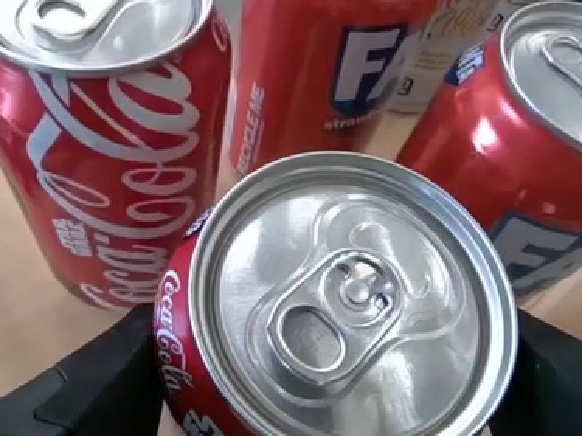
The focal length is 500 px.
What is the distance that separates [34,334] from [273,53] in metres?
0.136

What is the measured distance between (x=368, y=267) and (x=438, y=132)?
0.214ft

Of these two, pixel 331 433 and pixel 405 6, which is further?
pixel 405 6

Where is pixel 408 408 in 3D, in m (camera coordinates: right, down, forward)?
(0.018, 0.030, 0.078)

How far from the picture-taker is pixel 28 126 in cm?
10.4

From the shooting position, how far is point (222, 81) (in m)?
0.123

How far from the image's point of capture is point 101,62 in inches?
3.91

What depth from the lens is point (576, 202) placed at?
0.119 m

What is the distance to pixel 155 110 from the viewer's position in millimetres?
107

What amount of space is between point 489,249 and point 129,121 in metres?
0.076

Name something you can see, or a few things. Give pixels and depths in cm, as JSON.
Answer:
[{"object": "Coke can", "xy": [343, 323], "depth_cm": 8.2}]

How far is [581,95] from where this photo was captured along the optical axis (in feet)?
0.398

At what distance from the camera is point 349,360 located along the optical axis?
0.079 meters

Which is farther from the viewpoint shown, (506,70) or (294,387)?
(506,70)

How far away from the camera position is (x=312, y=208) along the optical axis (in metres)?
0.093

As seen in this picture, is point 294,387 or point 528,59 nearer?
point 294,387

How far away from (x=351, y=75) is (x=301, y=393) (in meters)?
0.116

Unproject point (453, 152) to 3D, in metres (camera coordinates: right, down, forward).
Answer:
(0.042, -0.017, 0.133)
